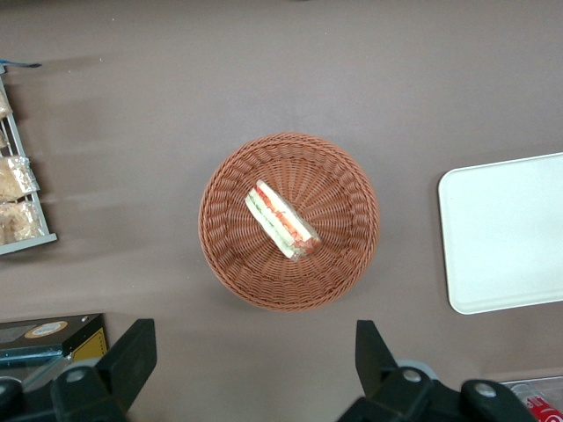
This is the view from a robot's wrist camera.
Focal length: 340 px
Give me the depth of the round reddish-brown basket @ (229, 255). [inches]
About 23.4 in
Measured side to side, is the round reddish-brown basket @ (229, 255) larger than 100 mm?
Yep
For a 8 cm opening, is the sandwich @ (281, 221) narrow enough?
Yep
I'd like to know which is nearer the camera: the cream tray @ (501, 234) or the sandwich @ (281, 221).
The sandwich
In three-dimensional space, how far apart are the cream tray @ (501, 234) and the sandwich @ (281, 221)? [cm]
About 40.5 cm
